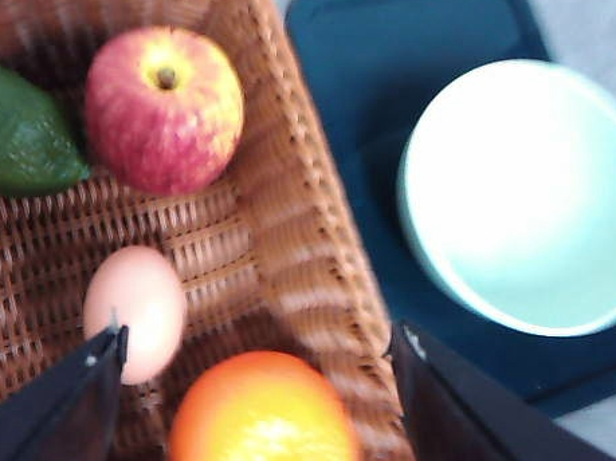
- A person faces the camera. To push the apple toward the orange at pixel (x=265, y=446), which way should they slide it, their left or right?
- left
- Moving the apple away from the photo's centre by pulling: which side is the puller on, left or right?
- left
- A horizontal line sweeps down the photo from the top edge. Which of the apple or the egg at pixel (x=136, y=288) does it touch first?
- the apple
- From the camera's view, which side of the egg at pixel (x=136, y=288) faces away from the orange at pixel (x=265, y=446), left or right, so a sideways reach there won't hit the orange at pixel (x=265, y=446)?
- left
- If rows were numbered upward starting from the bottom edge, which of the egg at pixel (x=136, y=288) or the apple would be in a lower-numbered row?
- the egg
